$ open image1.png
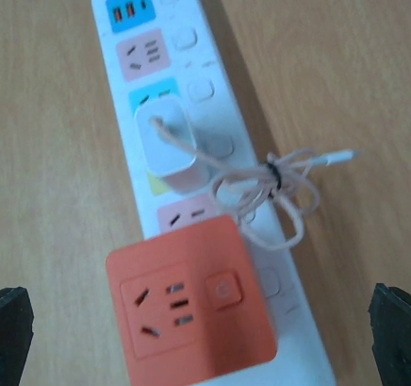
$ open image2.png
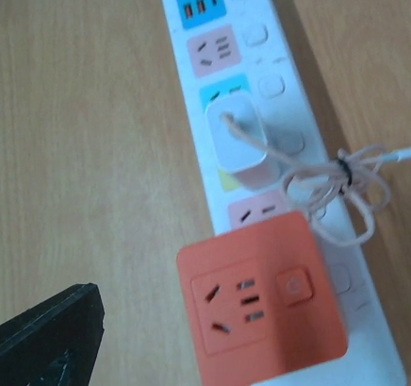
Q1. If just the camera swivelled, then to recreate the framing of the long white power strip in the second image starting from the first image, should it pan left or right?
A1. left

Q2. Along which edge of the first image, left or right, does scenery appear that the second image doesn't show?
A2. right

